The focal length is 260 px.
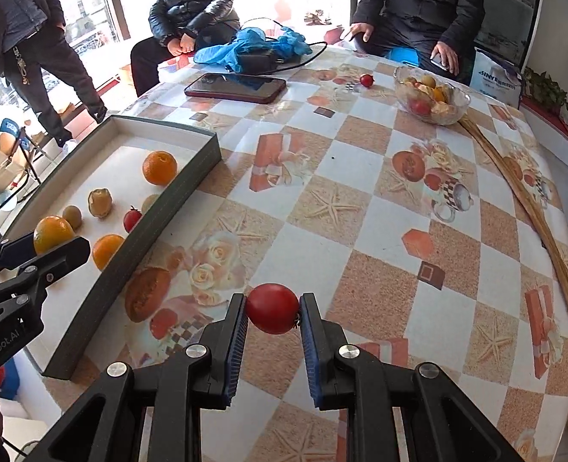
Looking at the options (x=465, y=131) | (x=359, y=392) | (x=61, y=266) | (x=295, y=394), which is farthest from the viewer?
(x=465, y=131)

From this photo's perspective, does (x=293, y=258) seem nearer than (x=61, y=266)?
No

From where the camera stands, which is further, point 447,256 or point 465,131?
point 465,131

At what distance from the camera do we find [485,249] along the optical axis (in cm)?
20.8

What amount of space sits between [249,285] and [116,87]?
2.112 metres

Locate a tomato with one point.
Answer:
(272, 308)

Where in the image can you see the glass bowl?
(434, 101)

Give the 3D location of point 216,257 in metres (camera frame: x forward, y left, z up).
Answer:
(0.213, 0.056, -0.022)

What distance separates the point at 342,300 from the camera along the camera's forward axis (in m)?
0.191

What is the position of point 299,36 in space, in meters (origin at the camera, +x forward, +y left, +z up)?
(0.435, -0.036, 0.400)

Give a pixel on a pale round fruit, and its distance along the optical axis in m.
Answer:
(150, 202), 0.221 m

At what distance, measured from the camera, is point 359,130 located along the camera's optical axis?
305 mm

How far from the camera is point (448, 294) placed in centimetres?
18.8

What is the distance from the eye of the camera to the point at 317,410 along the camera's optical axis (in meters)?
0.148

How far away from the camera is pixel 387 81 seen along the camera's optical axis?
0.394 m

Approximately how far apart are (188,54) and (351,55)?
1.193 meters

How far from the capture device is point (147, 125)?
0.954ft

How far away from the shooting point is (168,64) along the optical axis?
1259 mm

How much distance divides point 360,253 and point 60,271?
0.218 metres

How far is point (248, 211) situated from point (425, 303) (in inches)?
6.83
